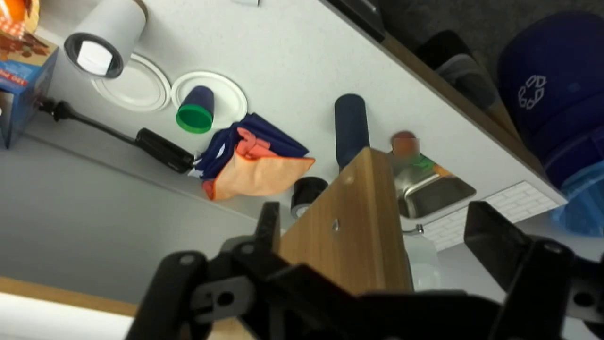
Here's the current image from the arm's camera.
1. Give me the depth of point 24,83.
64.6 cm
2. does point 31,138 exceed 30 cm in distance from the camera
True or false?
true
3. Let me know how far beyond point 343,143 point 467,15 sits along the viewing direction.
83.6 cm
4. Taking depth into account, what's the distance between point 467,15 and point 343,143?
123.4 cm
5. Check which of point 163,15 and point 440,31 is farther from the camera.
point 440,31
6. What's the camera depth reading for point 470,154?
96.2 cm
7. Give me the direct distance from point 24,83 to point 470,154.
103.8 cm
